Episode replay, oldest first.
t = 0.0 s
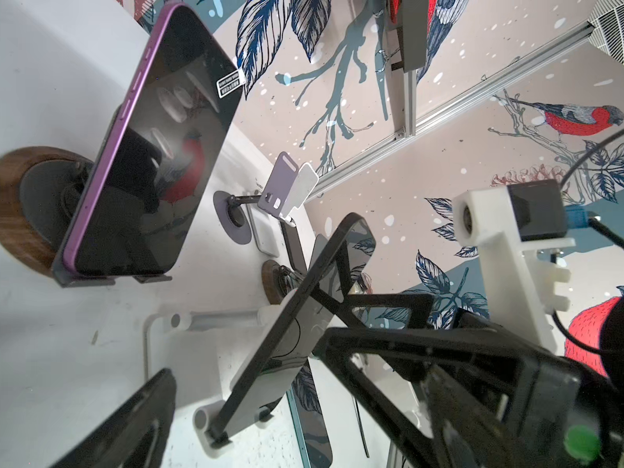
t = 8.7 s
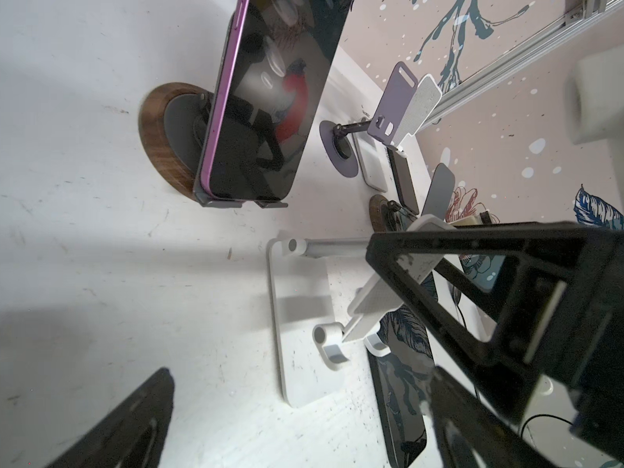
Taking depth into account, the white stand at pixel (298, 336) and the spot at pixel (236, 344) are 2.1 inches apart.
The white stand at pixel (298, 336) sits 8.0 inches from the camera.
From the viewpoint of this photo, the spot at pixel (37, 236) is 4.3 inches away.
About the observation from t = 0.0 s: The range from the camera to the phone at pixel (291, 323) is 5.9 inches.
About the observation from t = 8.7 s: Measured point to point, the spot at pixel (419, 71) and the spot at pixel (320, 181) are 23.1 inches apart.
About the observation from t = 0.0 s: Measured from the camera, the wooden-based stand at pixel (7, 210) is 5.2 inches away.
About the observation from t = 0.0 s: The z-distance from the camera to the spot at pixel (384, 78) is 27.5 inches.
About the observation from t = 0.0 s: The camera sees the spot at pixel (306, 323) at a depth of 6.6 inches.
